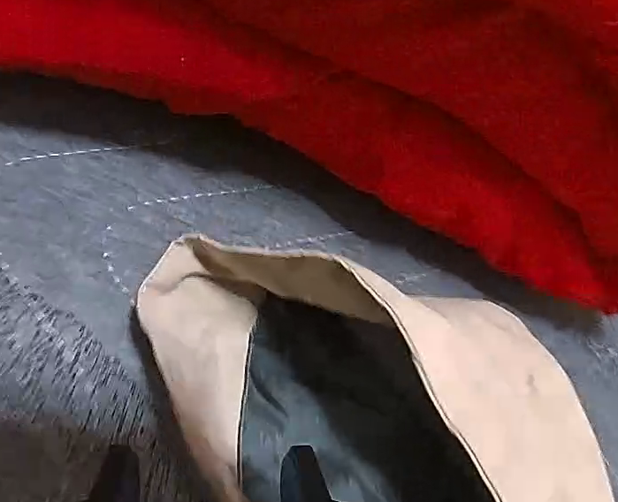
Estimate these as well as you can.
the spot at pixel (415,453) depth (from camera): 176 millimetres.
the spot at pixel (277,51) depth (from camera): 172 millimetres.
the spot at pixel (102,140) depth (from camera): 208 millimetres.
the spot at pixel (338,81) depth (from camera): 182 millimetres.
the spot at pixel (248,301) depth (from camera): 178 millimetres.
the spot at pixel (49,84) depth (from camera): 210 millimetres.
the spot at pixel (397,16) z-depth: 150 millimetres.
